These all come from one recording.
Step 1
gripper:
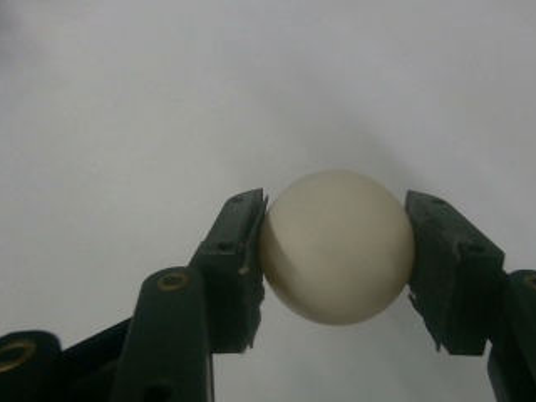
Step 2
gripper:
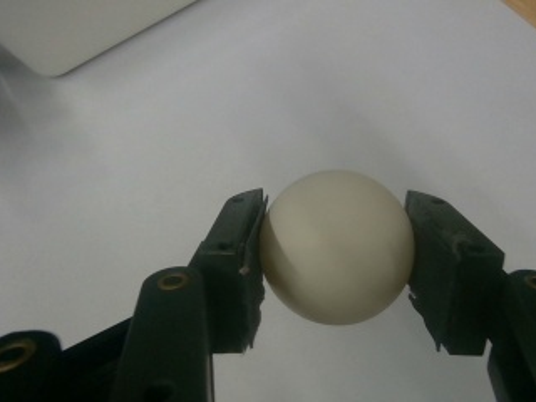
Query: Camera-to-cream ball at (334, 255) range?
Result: 8 cm.
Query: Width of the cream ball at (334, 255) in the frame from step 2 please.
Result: 4 cm.
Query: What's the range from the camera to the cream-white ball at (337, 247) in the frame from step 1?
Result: 8 cm.
